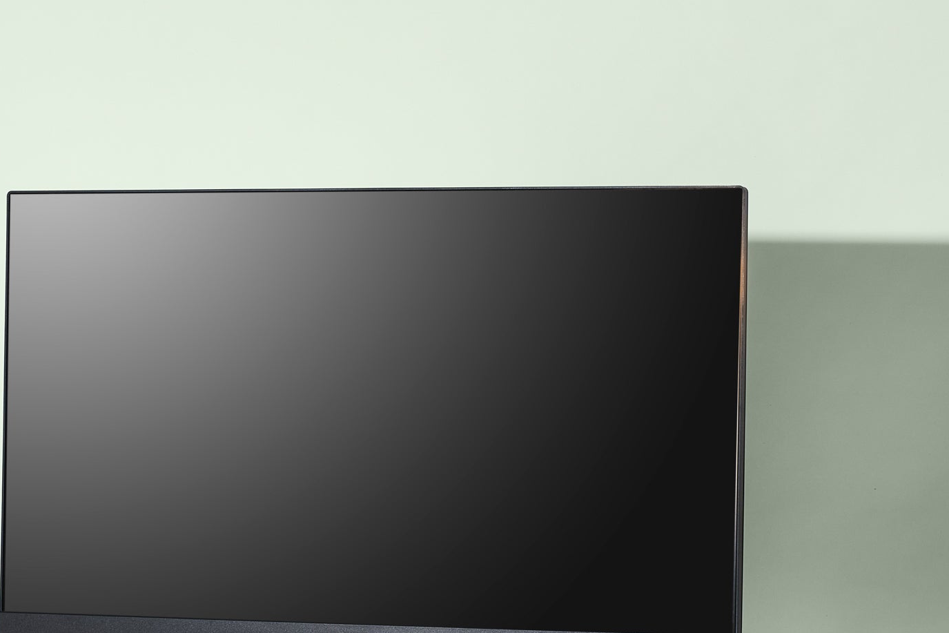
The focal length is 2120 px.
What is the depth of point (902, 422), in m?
1.83
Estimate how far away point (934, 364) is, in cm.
182.1
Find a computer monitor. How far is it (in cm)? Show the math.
Position in the image: (379, 447)
Opposite edges: (5, 431), (740, 470)
Size in pixels = sqrt((740 - 5)^2 + (470 - 431)^2) = 736 px
Physical size: about 55.3 cm
Distance = focal length * physical size / size in pixels = 2120 * 55.3 / 736 = 159.3 cm
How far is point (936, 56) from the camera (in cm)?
179.9
